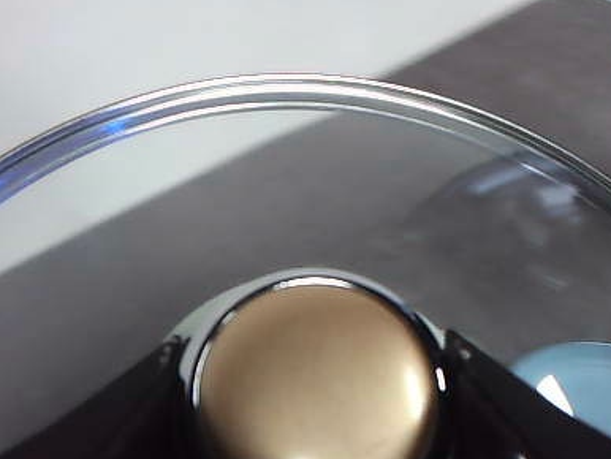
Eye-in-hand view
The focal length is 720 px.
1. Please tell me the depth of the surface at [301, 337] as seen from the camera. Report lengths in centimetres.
Maybe 11.2 cm.
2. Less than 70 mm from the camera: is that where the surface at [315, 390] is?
no
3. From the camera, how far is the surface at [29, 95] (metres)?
It's roughly 0.678 m from the lens.
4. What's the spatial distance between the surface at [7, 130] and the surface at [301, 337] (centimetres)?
Just about 64.4 cm.
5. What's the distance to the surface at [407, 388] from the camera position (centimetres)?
Roughly 10.8 cm.
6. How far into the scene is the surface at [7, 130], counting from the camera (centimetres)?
Its depth is about 68.1 cm.
